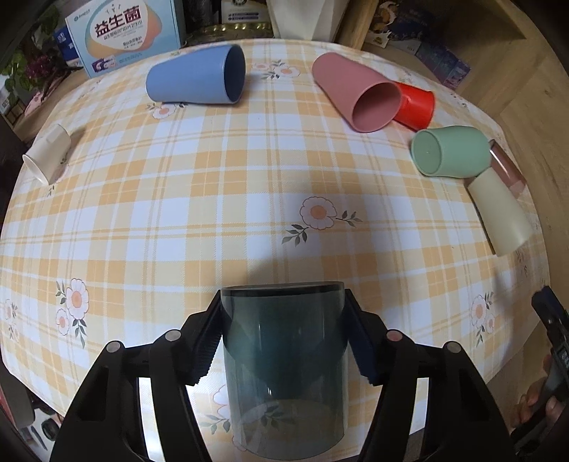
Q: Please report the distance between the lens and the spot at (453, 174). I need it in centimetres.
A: 19.2 cm
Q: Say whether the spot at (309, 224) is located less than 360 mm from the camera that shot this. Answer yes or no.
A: Yes
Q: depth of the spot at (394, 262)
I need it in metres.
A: 0.174 m
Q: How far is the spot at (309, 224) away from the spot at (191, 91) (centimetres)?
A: 18.2 cm
